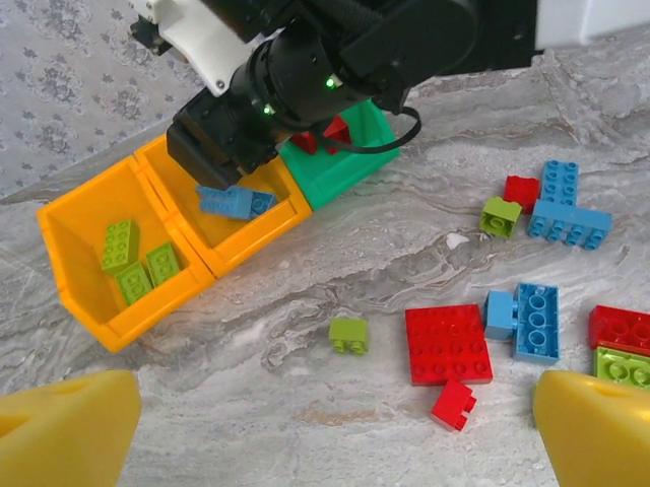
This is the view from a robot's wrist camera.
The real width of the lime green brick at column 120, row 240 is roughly 0.035 metres.
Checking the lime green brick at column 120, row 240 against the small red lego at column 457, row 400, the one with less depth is the small red lego.
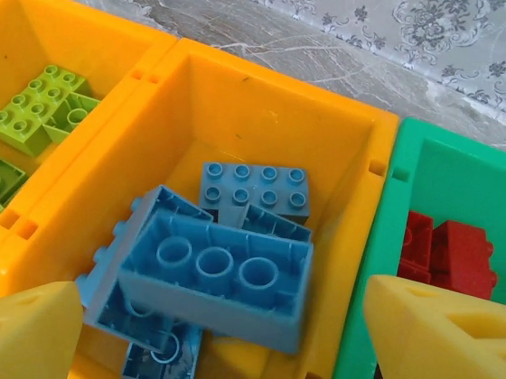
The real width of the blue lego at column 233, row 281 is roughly 0.039 metres.
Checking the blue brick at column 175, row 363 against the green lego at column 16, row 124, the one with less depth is the blue brick.
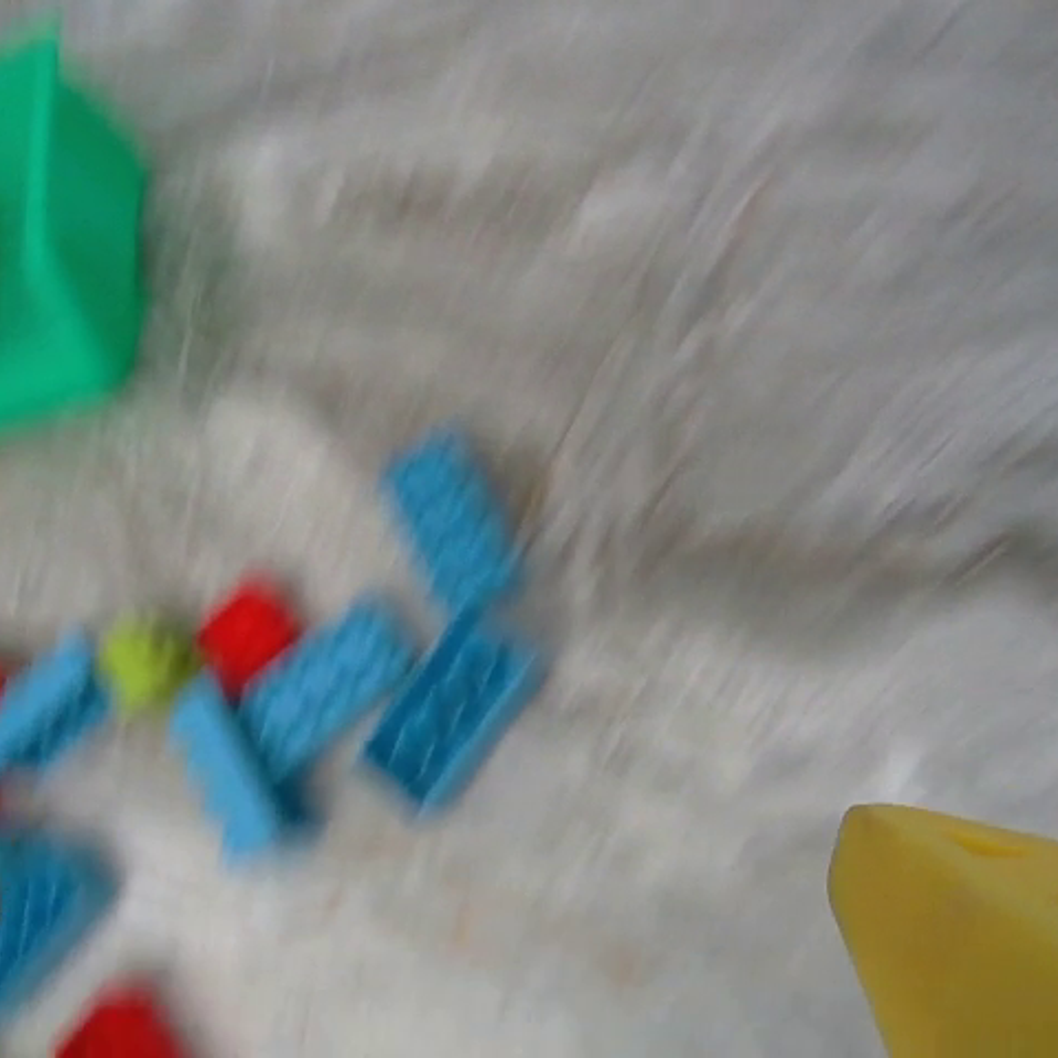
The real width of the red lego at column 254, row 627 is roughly 0.038 metres.
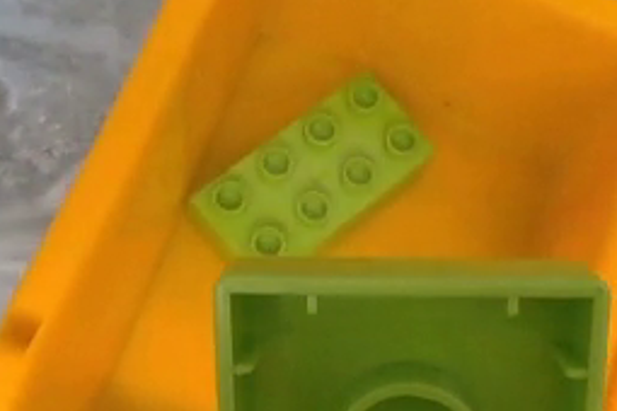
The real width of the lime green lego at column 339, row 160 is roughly 0.031 metres.
